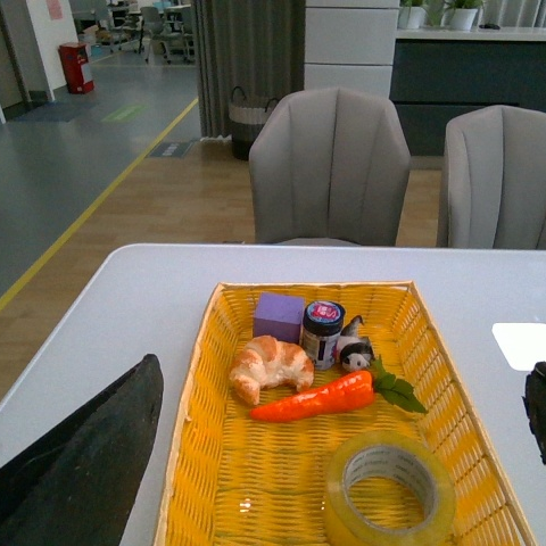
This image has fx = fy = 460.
> In the wrist-mounted camera's frame, is an up or a down shift needed to point at the tape at pixel (388, 489)? Reply in plain English.
The answer is down.
> Would moving the gripper 50 centimeters in its pointing direction leave it still before the tape at pixel (388, 489)?
Nope
